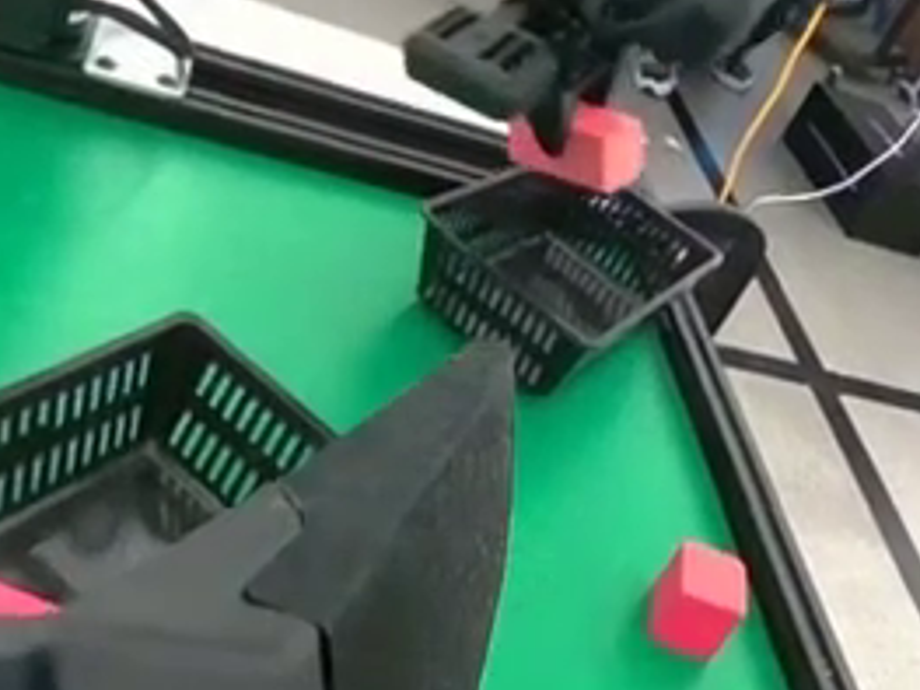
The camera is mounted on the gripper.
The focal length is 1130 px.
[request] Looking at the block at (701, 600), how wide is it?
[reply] Around 1.4 inches.
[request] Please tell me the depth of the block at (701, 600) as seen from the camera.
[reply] Around 17.7 inches.
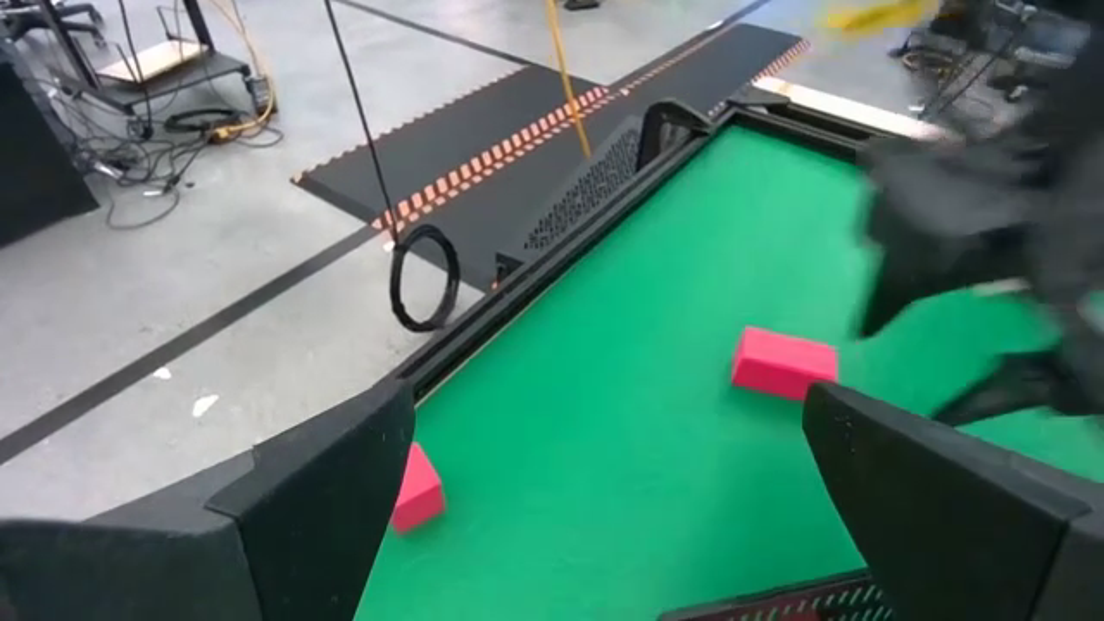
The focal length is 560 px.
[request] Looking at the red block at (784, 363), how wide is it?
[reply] Around 1.6 inches.
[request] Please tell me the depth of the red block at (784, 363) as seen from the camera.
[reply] Around 14.2 inches.
